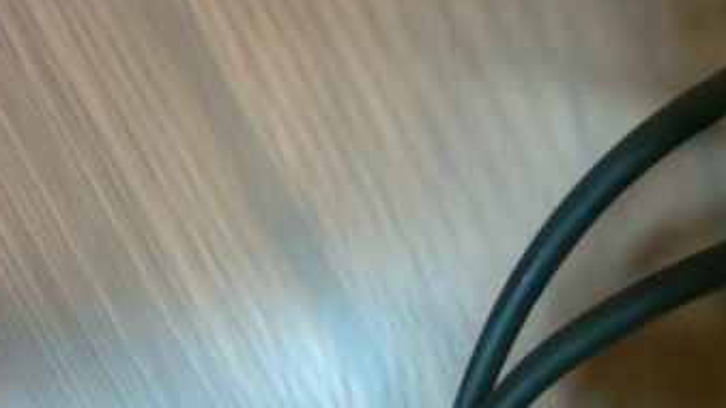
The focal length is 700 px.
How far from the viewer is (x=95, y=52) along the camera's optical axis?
14.1 cm

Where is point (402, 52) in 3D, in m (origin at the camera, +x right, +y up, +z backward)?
(0.007, 0.023, -0.111)

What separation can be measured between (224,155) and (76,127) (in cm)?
3.5

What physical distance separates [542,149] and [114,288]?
0.093m

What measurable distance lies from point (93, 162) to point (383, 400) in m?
0.074

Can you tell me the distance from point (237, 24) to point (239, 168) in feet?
0.080

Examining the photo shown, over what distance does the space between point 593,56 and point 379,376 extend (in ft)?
0.210

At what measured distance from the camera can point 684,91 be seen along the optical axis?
0.092 m

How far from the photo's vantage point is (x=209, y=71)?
12.9 cm

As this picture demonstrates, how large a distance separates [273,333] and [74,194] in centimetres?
5.2

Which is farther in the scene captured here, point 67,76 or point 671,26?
point 67,76

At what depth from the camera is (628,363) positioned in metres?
0.101

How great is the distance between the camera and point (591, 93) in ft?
0.323

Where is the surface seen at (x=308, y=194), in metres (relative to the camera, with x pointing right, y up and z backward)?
(-0.009, 0.001, -0.123)

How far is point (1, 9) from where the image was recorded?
0.150m

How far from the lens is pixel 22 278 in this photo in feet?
0.526

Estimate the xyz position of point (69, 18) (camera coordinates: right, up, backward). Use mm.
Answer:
(-54, 34, -142)

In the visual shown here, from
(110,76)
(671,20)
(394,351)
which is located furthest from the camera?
(110,76)

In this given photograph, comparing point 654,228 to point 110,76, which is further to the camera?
point 110,76

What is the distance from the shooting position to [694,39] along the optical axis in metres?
0.091

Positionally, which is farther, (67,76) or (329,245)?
(67,76)

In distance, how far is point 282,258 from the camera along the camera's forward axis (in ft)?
0.419

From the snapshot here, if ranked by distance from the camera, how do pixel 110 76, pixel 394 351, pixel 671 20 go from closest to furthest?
pixel 671 20 → pixel 394 351 → pixel 110 76
